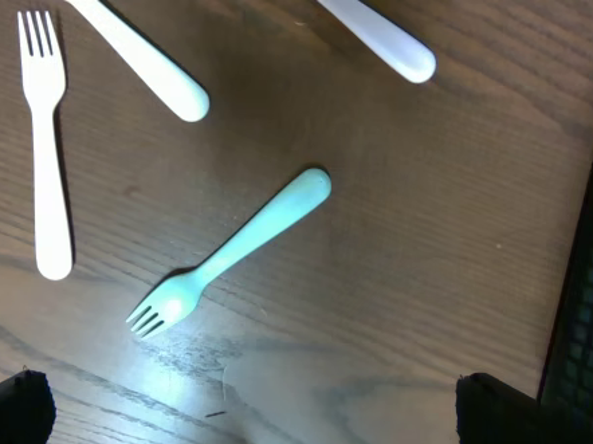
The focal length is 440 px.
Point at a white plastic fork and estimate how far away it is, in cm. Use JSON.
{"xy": [169, 303], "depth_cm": 27.3}
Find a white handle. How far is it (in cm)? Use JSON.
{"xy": [163, 75], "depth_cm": 26.9}
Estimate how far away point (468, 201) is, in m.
0.284
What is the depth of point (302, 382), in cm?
29.3
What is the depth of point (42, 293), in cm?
28.3
